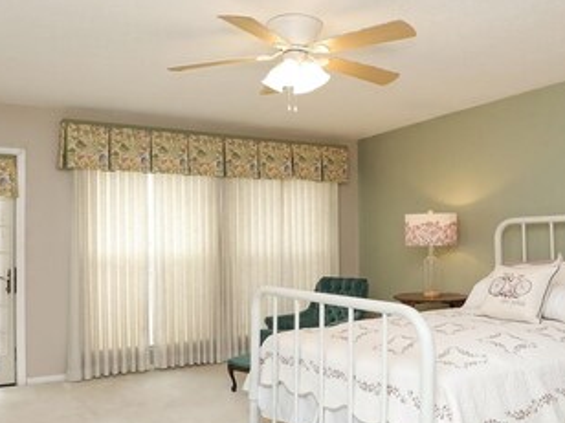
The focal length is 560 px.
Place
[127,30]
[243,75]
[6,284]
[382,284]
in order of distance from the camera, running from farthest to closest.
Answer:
[382,284] > [6,284] > [243,75] > [127,30]

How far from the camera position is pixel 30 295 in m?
4.59

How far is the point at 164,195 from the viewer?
505 centimetres

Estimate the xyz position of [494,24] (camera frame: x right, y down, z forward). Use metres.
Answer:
(1.10, -0.96, 2.92)

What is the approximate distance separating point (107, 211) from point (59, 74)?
137 centimetres

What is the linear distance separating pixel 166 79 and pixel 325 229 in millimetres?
2520

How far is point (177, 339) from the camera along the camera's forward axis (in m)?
5.02

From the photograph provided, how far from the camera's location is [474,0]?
2.64m

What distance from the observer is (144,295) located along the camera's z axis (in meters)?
4.93

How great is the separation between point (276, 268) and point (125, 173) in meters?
1.68

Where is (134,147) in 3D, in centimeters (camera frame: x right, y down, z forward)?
(-125, -54, 487)

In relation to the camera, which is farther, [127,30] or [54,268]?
[54,268]

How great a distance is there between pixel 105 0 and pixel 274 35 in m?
0.81

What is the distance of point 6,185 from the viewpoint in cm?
456

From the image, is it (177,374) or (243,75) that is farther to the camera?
(177,374)

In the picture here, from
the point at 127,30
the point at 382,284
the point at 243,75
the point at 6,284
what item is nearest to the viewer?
the point at 127,30

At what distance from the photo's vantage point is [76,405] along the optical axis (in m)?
3.93

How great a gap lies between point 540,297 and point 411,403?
1515mm

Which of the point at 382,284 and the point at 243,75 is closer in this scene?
the point at 243,75

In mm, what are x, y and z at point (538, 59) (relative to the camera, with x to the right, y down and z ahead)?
(1580, -932, 3466)

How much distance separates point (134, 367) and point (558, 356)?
11.7 feet

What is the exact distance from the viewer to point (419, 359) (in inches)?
84.9

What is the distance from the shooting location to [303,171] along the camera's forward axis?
5.64 m
